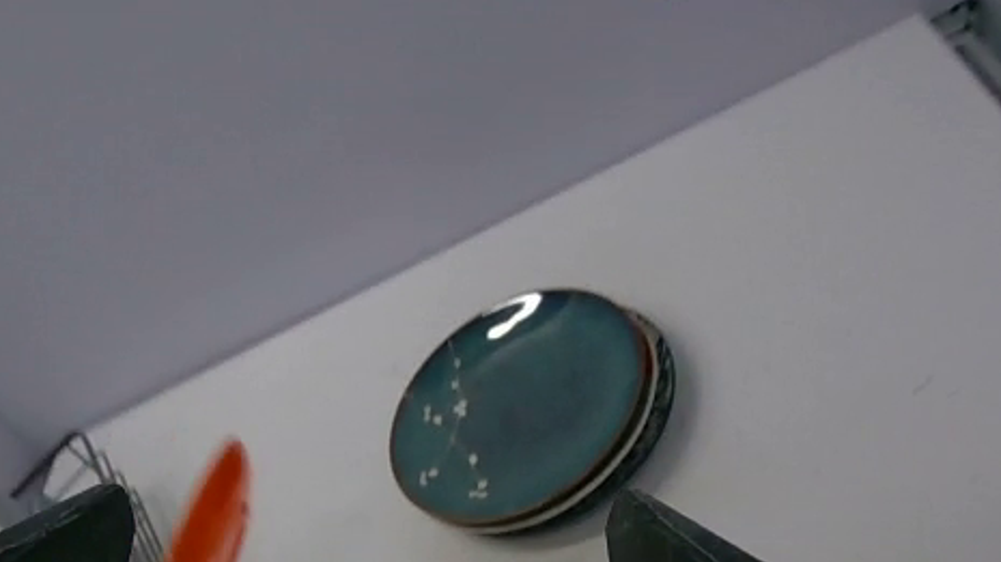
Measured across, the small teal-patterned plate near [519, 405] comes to 209 millimetres.
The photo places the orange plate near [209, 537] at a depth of 456 millimetres.
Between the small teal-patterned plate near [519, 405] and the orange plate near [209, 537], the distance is 293 millimetres.
